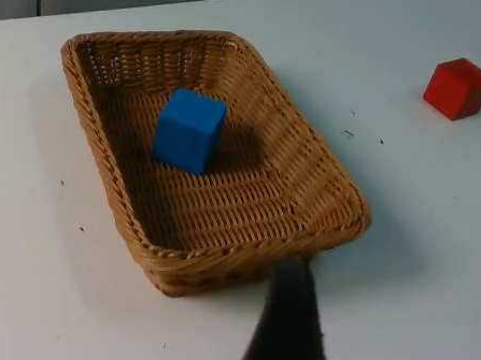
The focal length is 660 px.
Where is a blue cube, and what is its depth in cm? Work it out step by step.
Pixel: (188, 128)
Edges: (175, 167), (199, 94)
Span in the image = √((199 - 175)² + (167 - 94)²) = 77 px
Physical span ≈ 6.9 cm
Distance = focal length × physical span / span in the image = 660 × 6.9 / 77 = 59.1 cm
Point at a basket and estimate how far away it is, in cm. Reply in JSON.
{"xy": [209, 156], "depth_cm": 58.1}
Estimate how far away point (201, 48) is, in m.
0.686
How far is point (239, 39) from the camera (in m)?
0.692
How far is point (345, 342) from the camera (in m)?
0.497
